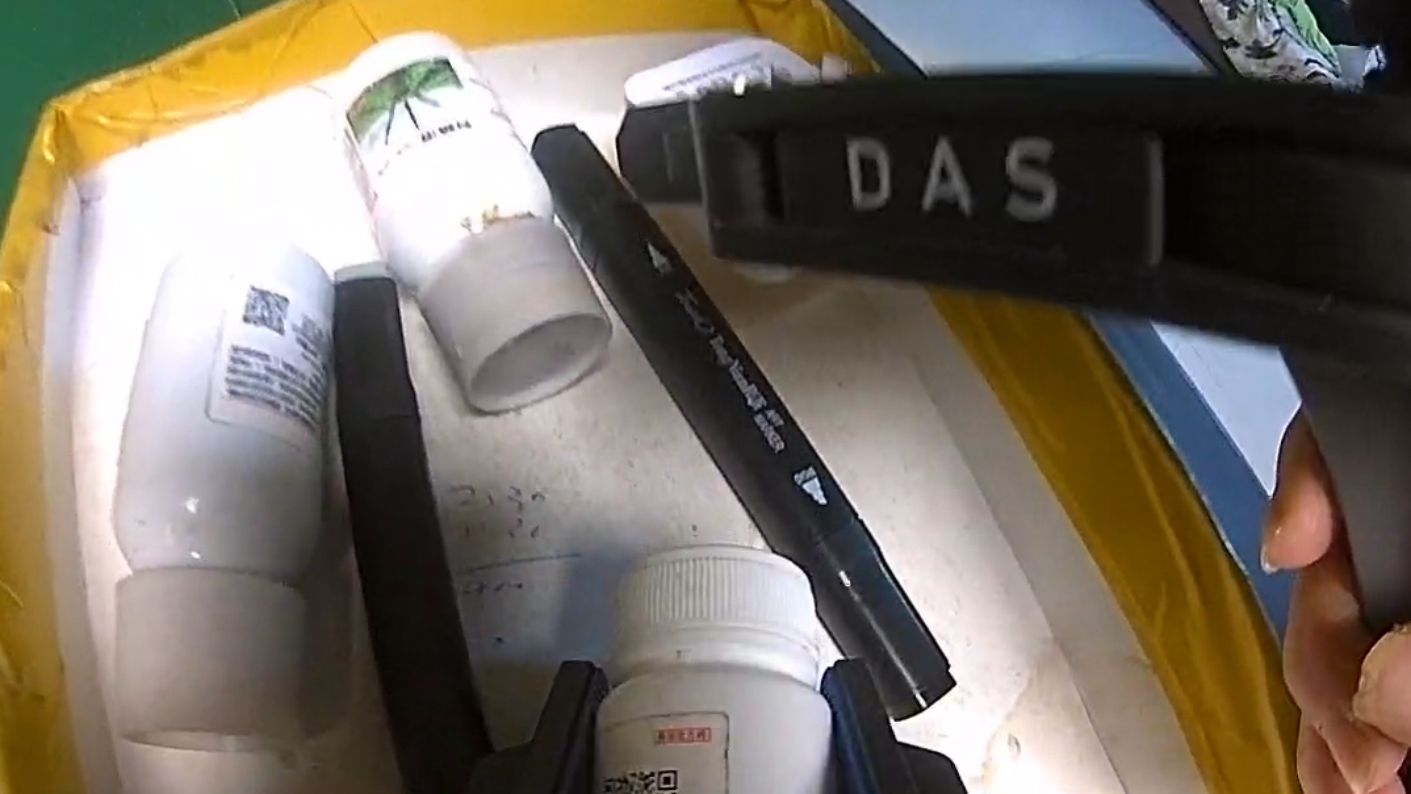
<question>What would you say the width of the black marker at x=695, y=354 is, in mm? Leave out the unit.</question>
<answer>18</answer>
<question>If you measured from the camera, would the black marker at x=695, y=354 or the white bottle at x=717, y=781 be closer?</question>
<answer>white bottle</answer>
